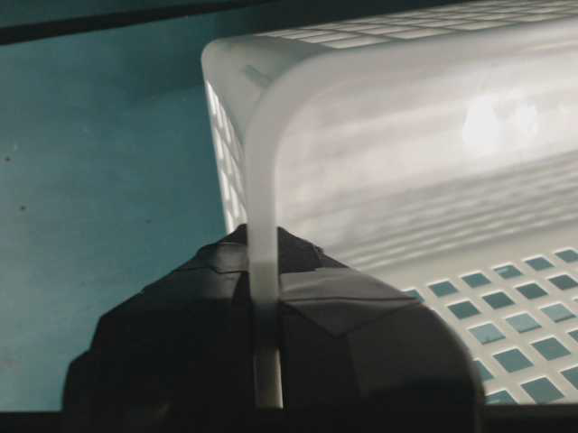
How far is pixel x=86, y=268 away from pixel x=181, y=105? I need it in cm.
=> 8.0 cm
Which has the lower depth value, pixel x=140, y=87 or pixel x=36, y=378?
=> pixel x=140, y=87
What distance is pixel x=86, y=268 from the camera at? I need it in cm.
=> 24.0 cm
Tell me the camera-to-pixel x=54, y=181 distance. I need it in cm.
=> 22.2 cm
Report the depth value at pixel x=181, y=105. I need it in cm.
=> 22.4 cm
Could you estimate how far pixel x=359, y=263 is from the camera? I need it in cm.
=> 25.6 cm
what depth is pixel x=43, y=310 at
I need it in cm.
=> 24.2 cm
